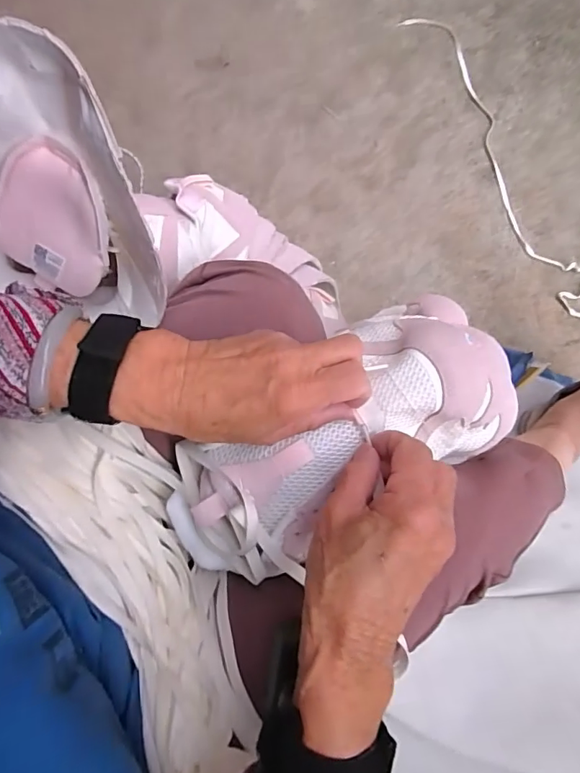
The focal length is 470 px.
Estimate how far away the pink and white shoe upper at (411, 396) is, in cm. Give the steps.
Opposite edges: (183, 545), (495, 339)
Real size: about 27.8 cm
Size in pixels = sqrt((495 - 183)^2 + (545 - 339)^2) = 374 px
Distance = focal length * real size / size in pixels = 470 * 27.8 / 374 = 34.9 cm
